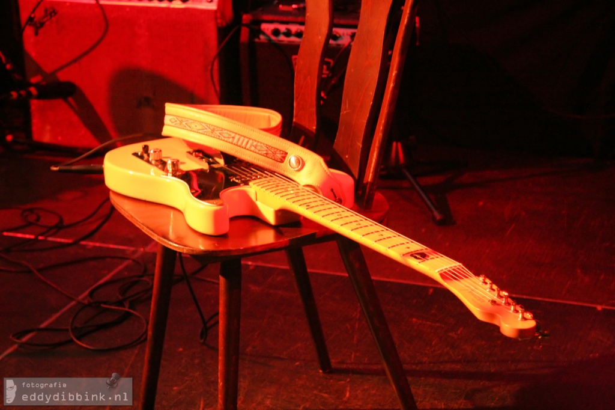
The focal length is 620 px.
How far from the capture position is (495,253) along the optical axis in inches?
72.6

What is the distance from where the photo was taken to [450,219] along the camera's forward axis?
6.86 ft

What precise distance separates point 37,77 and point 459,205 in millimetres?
1864

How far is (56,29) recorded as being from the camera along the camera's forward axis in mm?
2584

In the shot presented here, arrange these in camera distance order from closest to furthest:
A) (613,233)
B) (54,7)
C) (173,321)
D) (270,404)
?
(270,404)
(173,321)
(613,233)
(54,7)

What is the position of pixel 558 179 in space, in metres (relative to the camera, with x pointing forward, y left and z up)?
(2.47, -1.01, 0.10)

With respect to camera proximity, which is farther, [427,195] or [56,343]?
[427,195]

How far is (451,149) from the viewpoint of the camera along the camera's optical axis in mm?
2846

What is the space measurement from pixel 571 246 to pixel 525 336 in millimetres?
1472

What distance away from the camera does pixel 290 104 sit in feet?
8.62

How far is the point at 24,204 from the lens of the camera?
2154 millimetres

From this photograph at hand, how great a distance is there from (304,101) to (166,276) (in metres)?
0.38

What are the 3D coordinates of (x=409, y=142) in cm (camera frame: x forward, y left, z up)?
(239, -40, 24)

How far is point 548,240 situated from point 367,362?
0.91 metres

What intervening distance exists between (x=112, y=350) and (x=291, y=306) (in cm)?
44

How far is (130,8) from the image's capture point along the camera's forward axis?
249 cm

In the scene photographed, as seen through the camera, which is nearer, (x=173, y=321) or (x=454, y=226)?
(x=173, y=321)

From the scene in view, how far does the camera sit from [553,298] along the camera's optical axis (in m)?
1.58

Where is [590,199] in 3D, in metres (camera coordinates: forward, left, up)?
(2.26, -1.04, 0.02)

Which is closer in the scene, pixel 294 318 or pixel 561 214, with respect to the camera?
pixel 294 318

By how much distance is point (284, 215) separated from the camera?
31.7 inches

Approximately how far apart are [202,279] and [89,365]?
435 millimetres

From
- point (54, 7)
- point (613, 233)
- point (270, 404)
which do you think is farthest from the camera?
point (54, 7)
